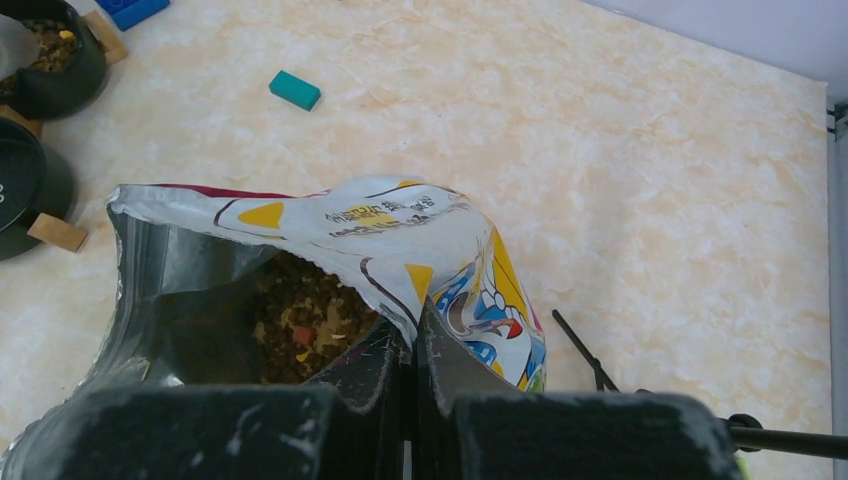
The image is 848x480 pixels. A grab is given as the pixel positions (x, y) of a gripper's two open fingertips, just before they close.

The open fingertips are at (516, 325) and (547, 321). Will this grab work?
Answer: No

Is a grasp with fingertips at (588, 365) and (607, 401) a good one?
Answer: No

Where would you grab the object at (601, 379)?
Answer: [[561, 359], [588, 342]]

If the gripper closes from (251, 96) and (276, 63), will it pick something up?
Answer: No

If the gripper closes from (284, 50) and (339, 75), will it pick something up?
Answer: No

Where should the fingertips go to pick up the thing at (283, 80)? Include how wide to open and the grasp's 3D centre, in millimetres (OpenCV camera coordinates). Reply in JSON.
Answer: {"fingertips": [[284, 109], [306, 79]], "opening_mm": 46, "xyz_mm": [-143, -165, 477]}

